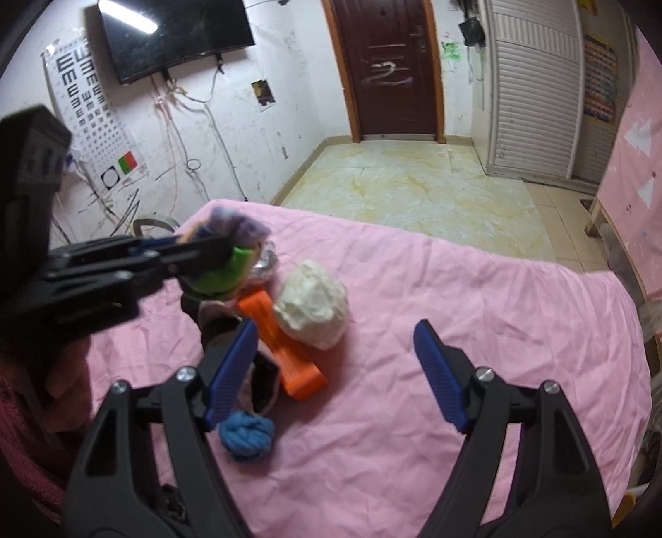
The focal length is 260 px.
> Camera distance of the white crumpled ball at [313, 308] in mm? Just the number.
144
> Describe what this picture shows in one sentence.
Black grippers with blue pads are held over a pink-covered surface with a small pile of objects on it, in a room with a dark door and a wall-mounted screen.
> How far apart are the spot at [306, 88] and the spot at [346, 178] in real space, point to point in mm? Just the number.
1025
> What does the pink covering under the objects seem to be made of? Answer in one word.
Fabric
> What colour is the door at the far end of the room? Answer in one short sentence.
The door is dark reddish-brown.
